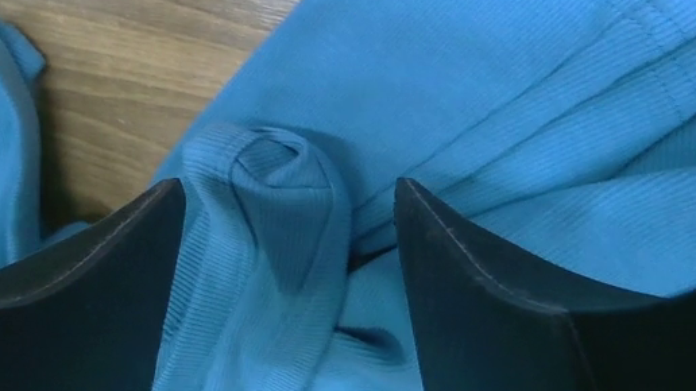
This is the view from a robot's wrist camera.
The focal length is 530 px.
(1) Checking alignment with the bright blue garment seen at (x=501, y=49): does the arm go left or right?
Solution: Right.
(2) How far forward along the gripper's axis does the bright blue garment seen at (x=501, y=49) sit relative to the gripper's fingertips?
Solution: 3.3cm.
